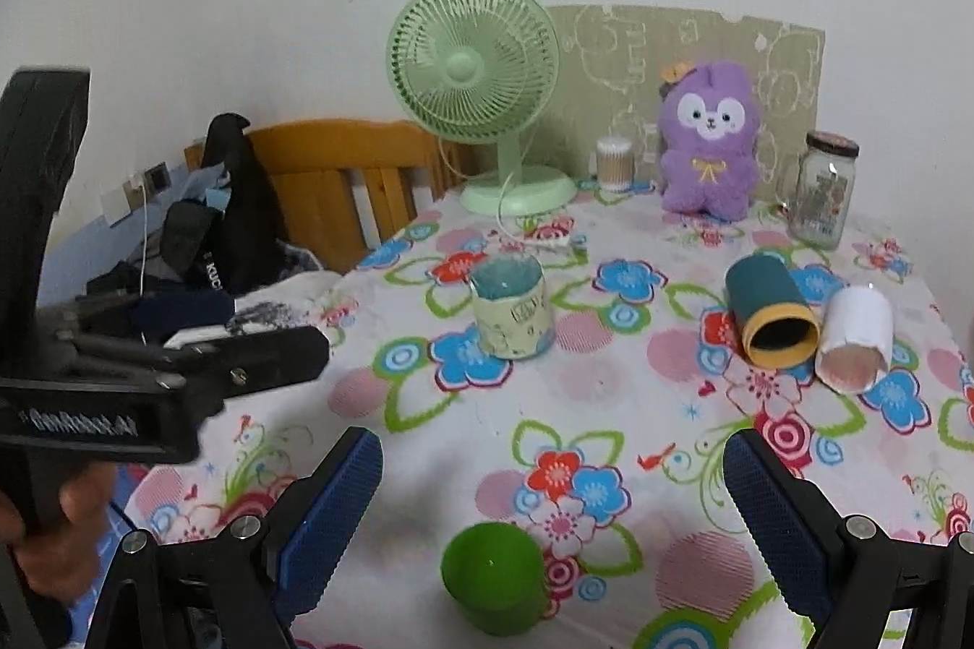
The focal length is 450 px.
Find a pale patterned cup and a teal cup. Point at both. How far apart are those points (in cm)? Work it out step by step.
Pale patterned cup: at (513, 307), depth ~ 32.6 cm
Teal cup: at (771, 312), depth ~ 31.0 cm
Offset in the image plane ~ 19.5 cm
Depth offset = 32.6 - 31.0 = 1.6 cm
Straight-line distance = sqrt(offset in the image plane**2 + depth offset**2) = sqrt(19.5**2 + 1.6**2) = 19.6 cm
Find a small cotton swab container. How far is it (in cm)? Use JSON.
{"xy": [614, 162], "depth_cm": 62.6}
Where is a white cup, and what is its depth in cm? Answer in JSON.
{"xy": [856, 350], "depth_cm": 28.7}
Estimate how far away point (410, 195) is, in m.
0.81
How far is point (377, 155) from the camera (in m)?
0.75
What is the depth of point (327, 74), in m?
0.71
